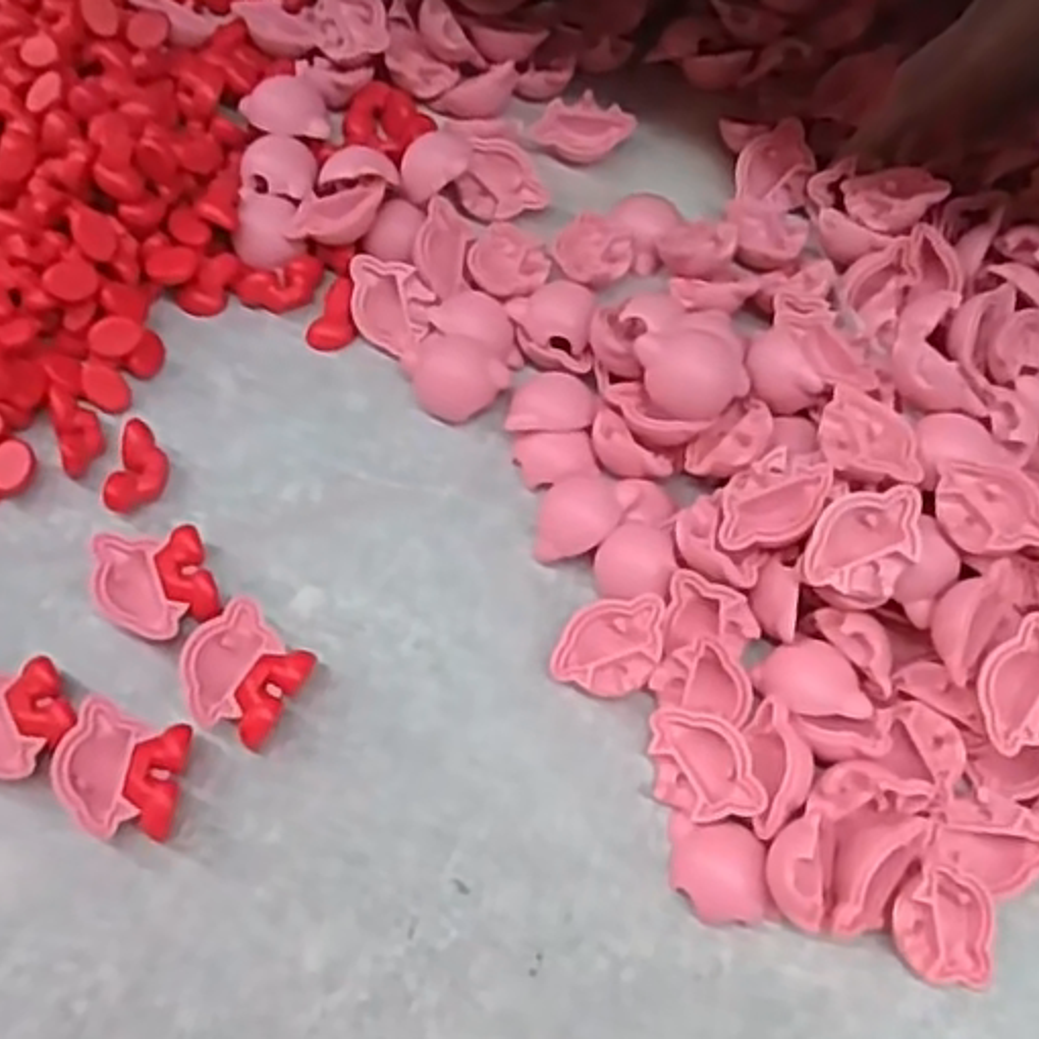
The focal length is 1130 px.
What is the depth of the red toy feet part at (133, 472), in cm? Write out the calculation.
Endpoints: (143, 419), (111, 511)
Real size ≈ 3.1 cm
Size in pixels = √((143 - 111)² + (511 - 419)²) = 97 px
Distance from the camera = focal length · real size / size in pixels = 1130 · 3.1 / 97 = 36.1 cm
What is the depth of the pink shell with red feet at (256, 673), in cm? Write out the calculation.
Endpoints: (271, 625), (201, 727)
Real size ≈ 3.6 cm
Size in pixels = √((271 - 201)² + (727 - 625)²) = 124 px
Distance from the camera = focal length · real size / size in pixels = 1130 · 3.6 / 124 = 32.8 cm
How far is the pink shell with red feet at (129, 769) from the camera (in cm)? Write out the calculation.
Endpoints: (51, 755), (179, 794)
Real size ≈ 3.7 cm
Size in pixels = √((179 - 51)² + (794 - 755)²) = 134 px
Distance from the camera = focal length · real size / size in pixels = 1130 · 3.7 / 134 = 31.2 cm
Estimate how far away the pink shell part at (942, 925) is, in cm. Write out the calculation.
Endpoints: (941, 862), (941, 984)
Real size ≈ 3.3 cm
Size in pixels = 984 - 862 = 122 px
Distance from the camera = focal length · real size / size in pixels = 1130 · 3.3 / 122 = 30.6 cm
